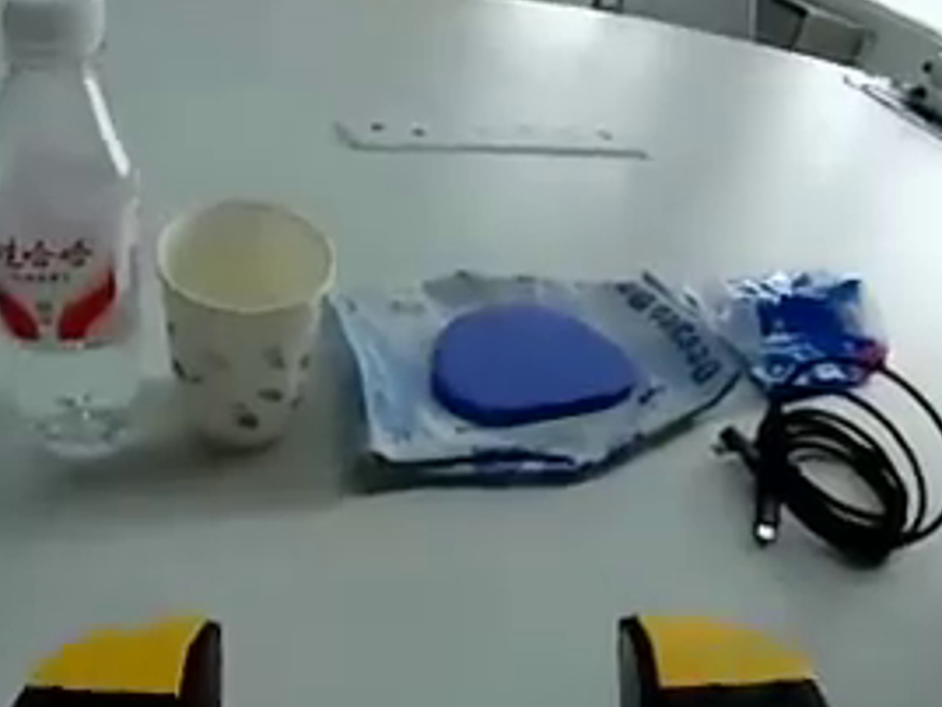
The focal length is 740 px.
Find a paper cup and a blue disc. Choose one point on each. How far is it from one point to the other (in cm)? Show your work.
Paper cup: at (246, 271), depth ≈ 29.6 cm
Blue disc: at (520, 362), depth ≈ 35.3 cm
Offset in the image plane ≈ 12.5 cm
Depth offset = 35.3 - 29.6 = 5.7 cm
Straight-line distance = √(offset in the image plane² + depth offset²) = √(12.5² + 5.7²) = 13.7 cm
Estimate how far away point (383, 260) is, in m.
0.43
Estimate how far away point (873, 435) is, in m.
0.37
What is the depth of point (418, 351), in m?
0.35
